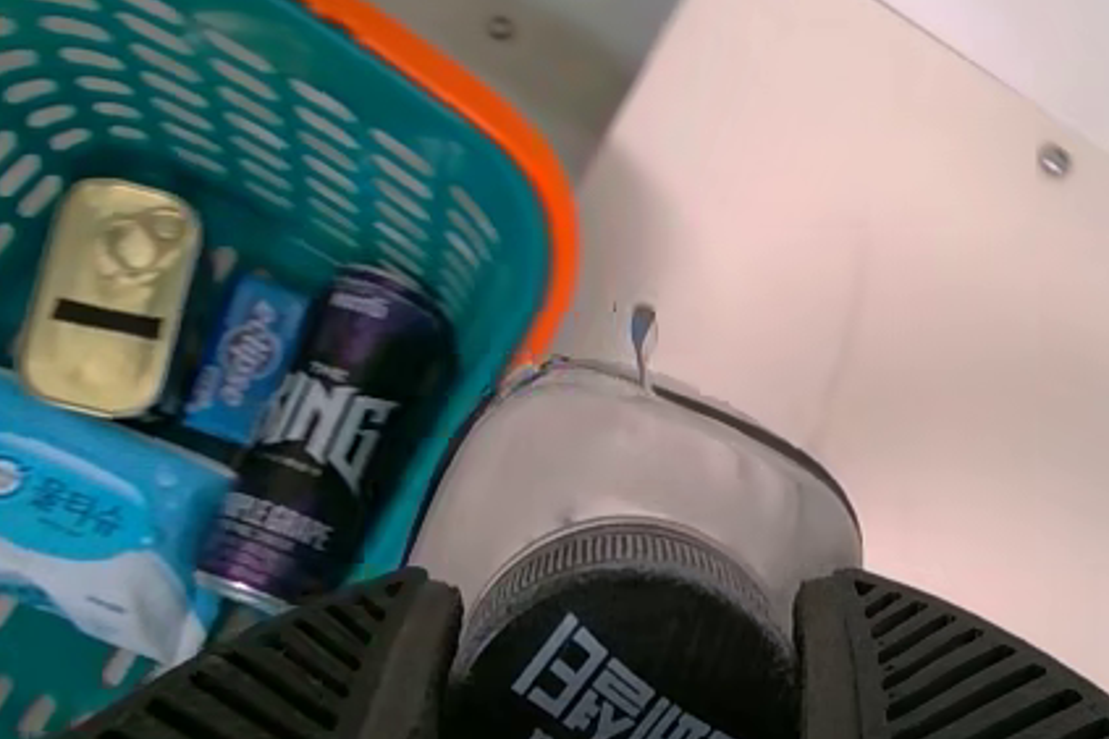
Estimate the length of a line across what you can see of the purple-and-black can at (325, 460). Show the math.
True size ≈ 15.6 cm
Edges: (257, 606), (409, 280)
Size in pixels = √((409 - 257)² + (606 - 280)²) = 360 px
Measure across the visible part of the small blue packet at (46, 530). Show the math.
True size ≈ 7.9 cm
Edges: (19, 597), (93, 420)
Size in pixels = √((93 - 19)² + (597 - 420)²) = 192 px
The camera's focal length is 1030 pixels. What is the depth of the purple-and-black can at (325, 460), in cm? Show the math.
Distance from the camera = focal length · true size / size in pixels = 1030 · 15.6 / 360 = 44.6 cm
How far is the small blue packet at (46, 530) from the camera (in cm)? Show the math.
Distance from the camera = focal length · true size / size in pixels = 1030 · 7.9 / 192 = 42.4 cm
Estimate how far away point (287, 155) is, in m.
0.428
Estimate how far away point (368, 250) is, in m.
0.473
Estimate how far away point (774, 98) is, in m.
0.414
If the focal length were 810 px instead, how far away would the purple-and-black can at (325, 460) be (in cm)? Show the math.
Distance from the camera = focal length · true size / size in pixels = 810 · 15.6 / 360 = 35.1 cm
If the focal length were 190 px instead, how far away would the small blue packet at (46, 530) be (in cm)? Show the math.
Distance from the camera = focal length · true size / size in pixels = 190 · 7.9 / 192 = 7.8 cm
